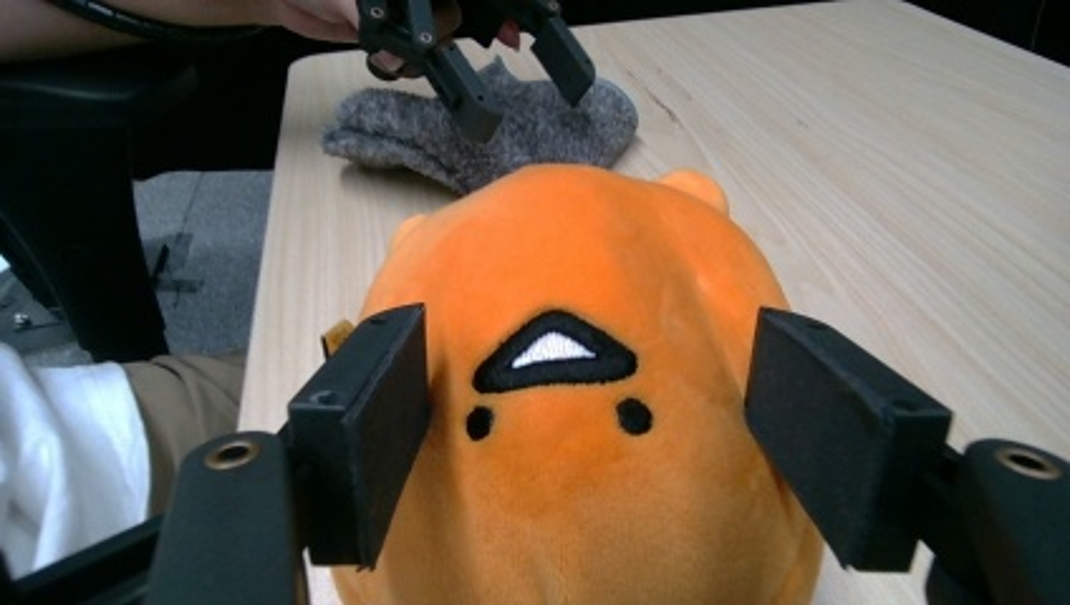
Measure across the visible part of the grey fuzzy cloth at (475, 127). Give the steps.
Physical size: about 17.8 cm
Edges: (335, 155), (627, 97)
Size in the image = sqrt((627 - 335)^2 + (155 - 97)^2) = 298 px
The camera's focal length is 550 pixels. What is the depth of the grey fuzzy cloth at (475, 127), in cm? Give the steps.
Distance from the camera = focal length * physical size / size in the image = 550 * 17.8 / 298 = 32.9 cm
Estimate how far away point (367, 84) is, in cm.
42.9
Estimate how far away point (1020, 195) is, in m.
0.309
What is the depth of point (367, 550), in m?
0.069
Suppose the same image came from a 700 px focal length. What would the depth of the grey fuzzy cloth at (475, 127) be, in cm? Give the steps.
Distance from the camera = focal length * physical size / size in the image = 700 * 17.8 / 298 = 41.8 cm
